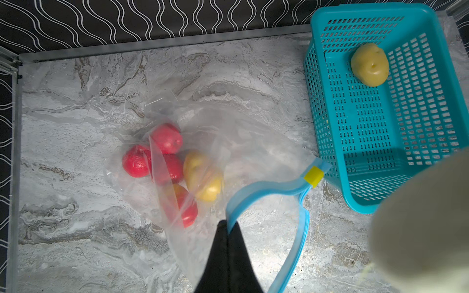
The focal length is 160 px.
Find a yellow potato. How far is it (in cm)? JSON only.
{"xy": [368, 62], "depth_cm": 36.5}
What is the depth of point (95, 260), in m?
0.315
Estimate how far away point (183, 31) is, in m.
0.411
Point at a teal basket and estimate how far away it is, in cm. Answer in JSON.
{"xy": [388, 128], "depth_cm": 39.4}
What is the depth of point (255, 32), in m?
0.433
